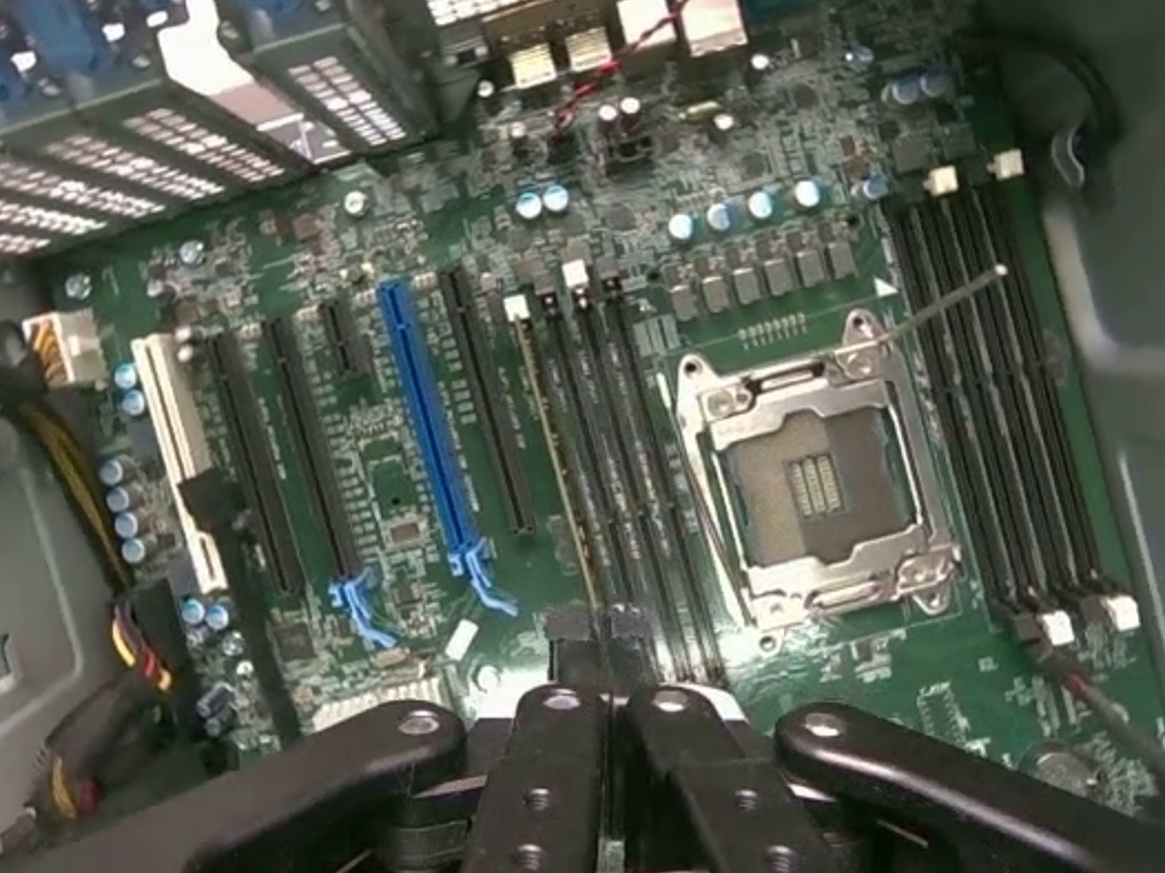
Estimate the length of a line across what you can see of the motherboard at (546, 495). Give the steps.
True size ≈ 30.6 cm
Opposite edges: (176, 590), (1071, 361)
Apparent size = √((1071 - 176)² + (590 - 361)²) = 924 px
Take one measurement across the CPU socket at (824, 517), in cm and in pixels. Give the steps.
True size ≈ 8.4 cm
Opposite edges: (784, 361), (849, 610)
Apparent size = √((849 - 784)² + (610 - 361)²) = 257 px
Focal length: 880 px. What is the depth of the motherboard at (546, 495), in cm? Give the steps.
Depth = focal length × true size / apparent size = 880 × 30.6 / 924 = 29.1 cm
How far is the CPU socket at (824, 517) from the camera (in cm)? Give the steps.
Depth = focal length × true size / apparent size = 880 × 8.4 / 257 = 28.8 cm
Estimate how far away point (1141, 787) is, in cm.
28.3
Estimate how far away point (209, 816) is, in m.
0.08
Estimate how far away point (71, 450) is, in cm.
28.2
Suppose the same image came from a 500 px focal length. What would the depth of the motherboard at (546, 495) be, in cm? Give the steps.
Depth = focal length × true size / apparent size = 500 × 30.6 / 924 = 16.6 cm
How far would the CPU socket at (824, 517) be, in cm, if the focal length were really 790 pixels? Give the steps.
Depth = focal length × true size / apparent size = 790 × 8.4 / 257 = 25.8 cm
